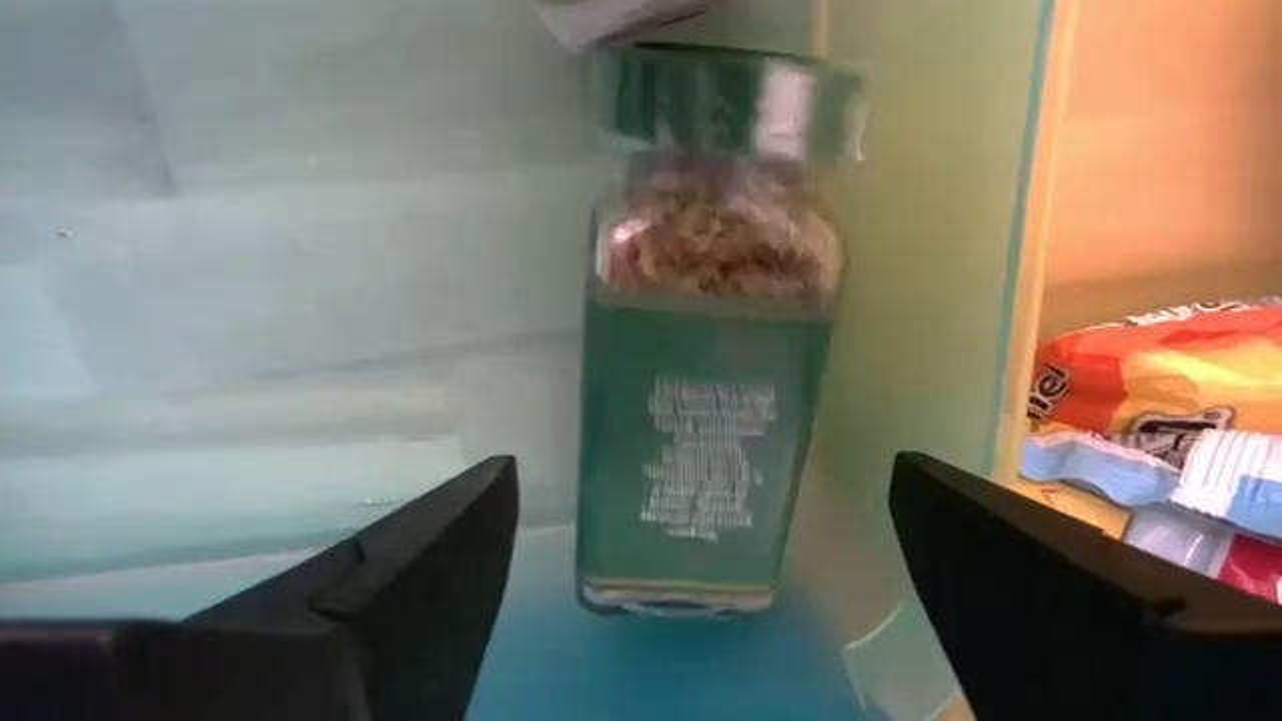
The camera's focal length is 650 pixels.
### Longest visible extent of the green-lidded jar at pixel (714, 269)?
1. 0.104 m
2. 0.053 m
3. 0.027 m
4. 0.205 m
1

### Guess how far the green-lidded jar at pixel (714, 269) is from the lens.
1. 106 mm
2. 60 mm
1

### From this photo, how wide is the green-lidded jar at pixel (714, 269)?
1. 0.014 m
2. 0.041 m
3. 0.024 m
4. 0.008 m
2

